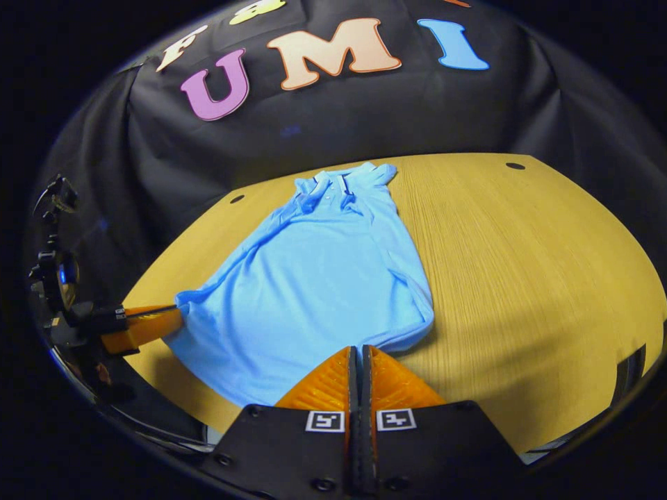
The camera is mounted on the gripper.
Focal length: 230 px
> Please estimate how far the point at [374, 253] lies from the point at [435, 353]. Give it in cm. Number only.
15.6
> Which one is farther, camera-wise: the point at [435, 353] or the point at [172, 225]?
point at [172, 225]
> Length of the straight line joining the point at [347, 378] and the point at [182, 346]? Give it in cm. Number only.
23.1
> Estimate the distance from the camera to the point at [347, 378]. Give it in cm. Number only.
9.9
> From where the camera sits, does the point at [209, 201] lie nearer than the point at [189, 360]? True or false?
False
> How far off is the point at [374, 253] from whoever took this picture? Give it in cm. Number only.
27.1
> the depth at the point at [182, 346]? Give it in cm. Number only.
20.4
